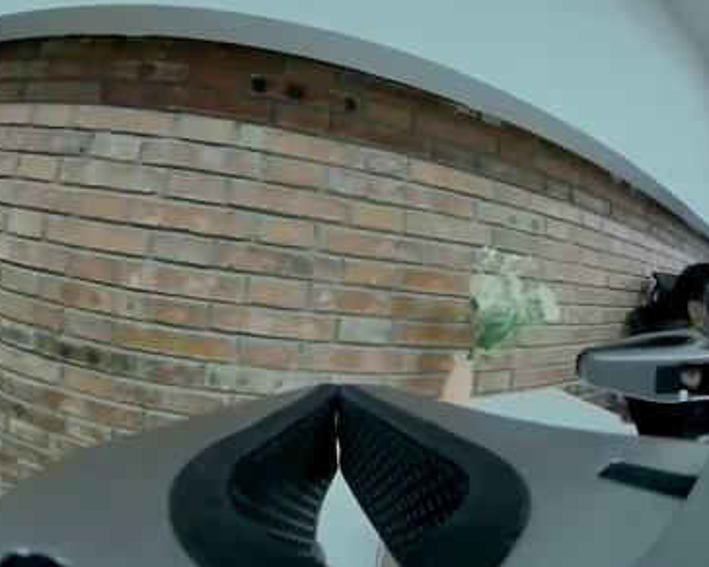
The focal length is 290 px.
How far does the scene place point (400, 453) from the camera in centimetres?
7.3

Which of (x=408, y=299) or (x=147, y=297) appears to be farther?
(x=408, y=299)

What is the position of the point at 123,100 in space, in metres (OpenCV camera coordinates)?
(-0.452, -0.349, 0.408)

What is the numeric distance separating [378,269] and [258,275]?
235mm

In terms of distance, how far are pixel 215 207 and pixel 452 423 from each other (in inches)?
20.86

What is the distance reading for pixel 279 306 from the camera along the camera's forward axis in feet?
1.766

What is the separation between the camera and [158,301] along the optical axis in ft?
1.555

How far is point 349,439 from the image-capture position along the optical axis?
0.319 ft

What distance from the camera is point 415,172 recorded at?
594mm

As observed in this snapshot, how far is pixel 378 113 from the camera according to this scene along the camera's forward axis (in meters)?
0.558

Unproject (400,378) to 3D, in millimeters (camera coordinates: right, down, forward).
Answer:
(98, 205, 624)

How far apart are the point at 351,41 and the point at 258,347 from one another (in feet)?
1.905

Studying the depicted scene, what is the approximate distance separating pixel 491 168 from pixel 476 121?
121 mm

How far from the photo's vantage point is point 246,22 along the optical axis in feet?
1.175

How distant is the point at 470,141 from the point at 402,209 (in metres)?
0.256

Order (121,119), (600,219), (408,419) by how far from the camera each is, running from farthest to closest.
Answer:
(600,219), (121,119), (408,419)

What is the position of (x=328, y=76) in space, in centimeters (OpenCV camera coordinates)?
(-4.9, -42.7, 51.9)

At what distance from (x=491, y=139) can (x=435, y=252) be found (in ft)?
1.091

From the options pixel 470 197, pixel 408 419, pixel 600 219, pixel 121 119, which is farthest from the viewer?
pixel 600 219

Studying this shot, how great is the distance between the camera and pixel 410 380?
632mm

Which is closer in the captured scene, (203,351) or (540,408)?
(203,351)

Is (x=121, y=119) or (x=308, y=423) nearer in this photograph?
(x=308, y=423)

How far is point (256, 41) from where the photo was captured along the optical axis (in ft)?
1.359
